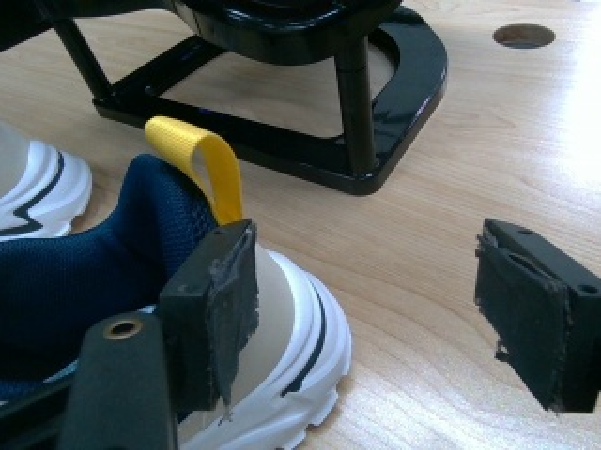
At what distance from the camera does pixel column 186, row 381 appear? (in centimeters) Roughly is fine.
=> Approximately 7 centimeters.
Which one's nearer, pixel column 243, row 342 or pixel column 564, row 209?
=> Pixel column 243, row 342.
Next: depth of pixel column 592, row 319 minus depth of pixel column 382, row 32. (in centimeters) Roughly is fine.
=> Approximately -29 centimeters.
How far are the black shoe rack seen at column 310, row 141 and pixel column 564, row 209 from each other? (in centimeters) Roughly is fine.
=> Approximately 15 centimeters.
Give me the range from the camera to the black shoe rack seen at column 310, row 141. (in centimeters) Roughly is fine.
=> Approximately 27 centimeters.
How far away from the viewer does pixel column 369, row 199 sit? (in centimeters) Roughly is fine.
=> Approximately 24 centimeters.
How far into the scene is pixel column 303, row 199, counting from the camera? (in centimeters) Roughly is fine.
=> Approximately 25 centimeters.
